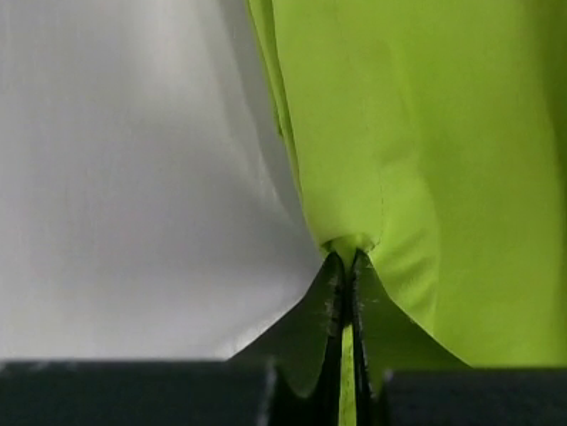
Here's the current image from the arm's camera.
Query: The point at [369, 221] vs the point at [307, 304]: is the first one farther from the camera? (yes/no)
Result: yes
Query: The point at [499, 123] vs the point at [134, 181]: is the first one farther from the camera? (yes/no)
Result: yes
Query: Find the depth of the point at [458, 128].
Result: 155 mm
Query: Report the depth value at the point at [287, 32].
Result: 137 mm
